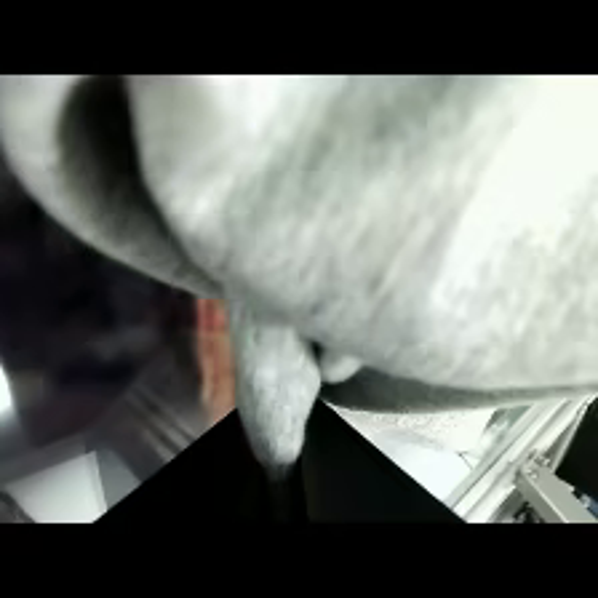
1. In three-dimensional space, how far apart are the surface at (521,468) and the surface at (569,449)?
0.173 m
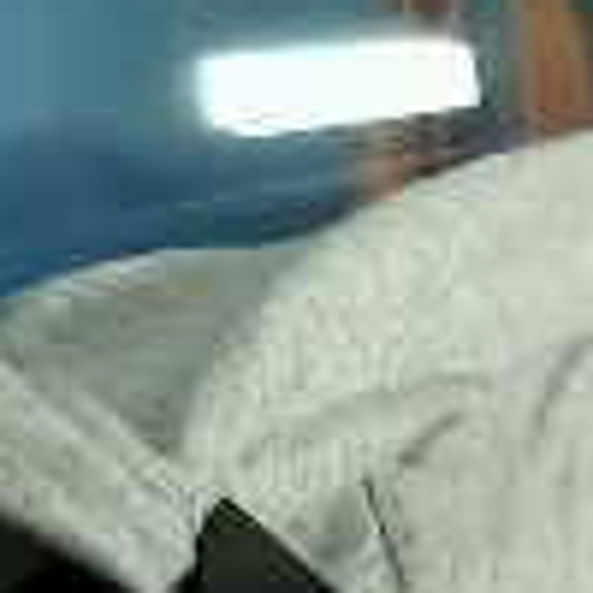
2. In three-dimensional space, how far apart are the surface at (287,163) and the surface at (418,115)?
0.054 m
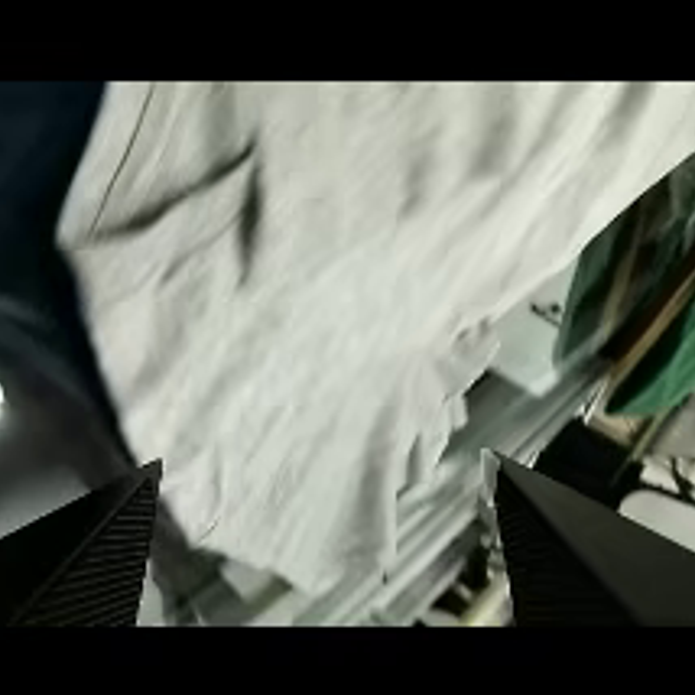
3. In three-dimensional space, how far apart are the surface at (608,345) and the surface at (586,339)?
0.184 m
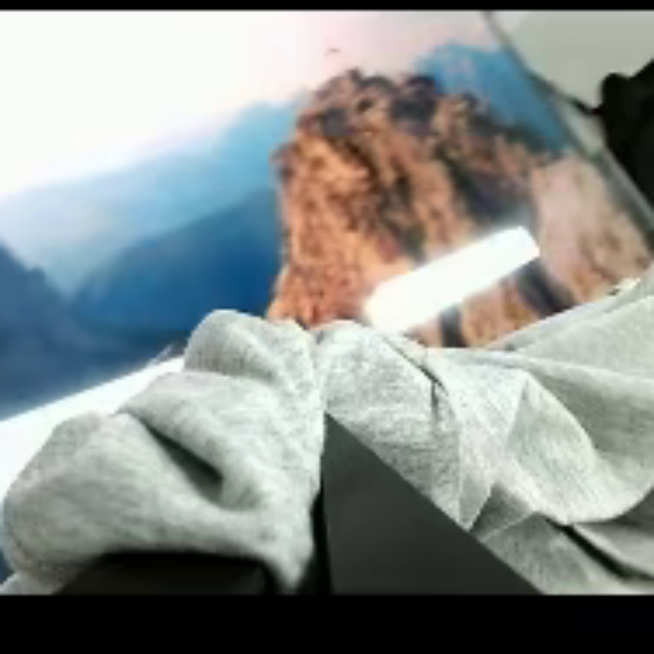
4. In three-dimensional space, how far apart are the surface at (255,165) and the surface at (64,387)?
0.318 m
